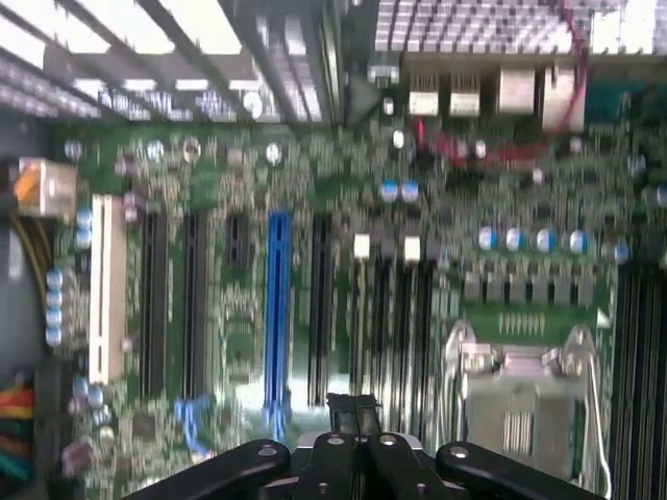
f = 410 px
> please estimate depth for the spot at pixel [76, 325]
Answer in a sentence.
The range from the camera to the spot at pixel [76, 325] is 203 mm.
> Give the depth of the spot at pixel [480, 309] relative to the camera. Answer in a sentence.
The z-distance from the camera to the spot at pixel [480, 309] is 195 mm.
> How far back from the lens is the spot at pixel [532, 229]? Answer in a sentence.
The spot at pixel [532, 229] has a depth from the camera of 193 mm.
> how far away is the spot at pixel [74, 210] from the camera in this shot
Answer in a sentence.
The estimated depth of the spot at pixel [74, 210] from the camera is 203 mm.
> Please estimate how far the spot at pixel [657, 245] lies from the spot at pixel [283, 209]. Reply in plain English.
Straight-line distance, the spot at pixel [657, 245] to the spot at pixel [283, 209]: 169 mm.
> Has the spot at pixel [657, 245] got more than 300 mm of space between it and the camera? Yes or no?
No
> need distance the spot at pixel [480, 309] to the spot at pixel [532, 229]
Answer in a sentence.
The segment joining the spot at pixel [480, 309] and the spot at pixel [532, 229] has a length of 45 mm.
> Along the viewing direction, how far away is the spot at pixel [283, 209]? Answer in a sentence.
The spot at pixel [283, 209] appears at a camera distance of 198 mm.
